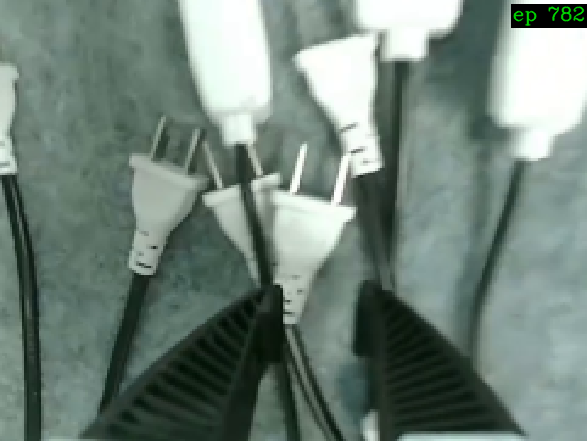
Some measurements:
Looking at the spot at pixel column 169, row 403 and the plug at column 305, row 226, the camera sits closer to the spot at pixel column 169, row 403.
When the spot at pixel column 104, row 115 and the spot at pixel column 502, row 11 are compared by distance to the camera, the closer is the spot at pixel column 502, row 11.
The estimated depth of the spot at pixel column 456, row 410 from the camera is 8.2 cm.
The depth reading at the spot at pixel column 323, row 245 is 14.8 cm.
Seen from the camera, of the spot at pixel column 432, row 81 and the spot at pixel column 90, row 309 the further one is the spot at pixel column 90, row 309.
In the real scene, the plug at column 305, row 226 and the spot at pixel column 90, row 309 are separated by 9.1 cm, point to point.
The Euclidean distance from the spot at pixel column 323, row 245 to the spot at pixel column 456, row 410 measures 7.3 cm.
